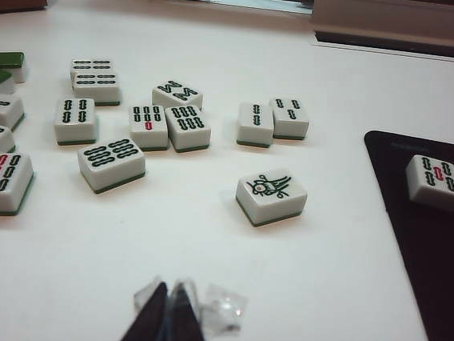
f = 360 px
To grasp the tile, the jaws have to slide right.
The approach-axis offset between the TCP and the tile is 17.6 centimetres.
